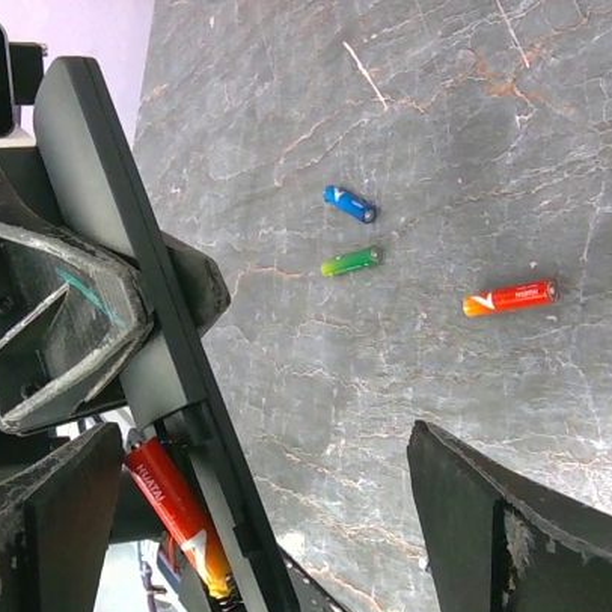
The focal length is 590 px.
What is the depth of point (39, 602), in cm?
9.7
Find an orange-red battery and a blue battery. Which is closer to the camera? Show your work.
Orange-red battery: at (151, 468), depth ≈ 14.7 cm
Blue battery: at (356, 207), depth ≈ 34.5 cm
Comparison: 14.7 < 34.5
Answer: orange-red battery
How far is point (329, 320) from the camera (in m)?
0.375
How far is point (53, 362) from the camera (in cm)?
17.7
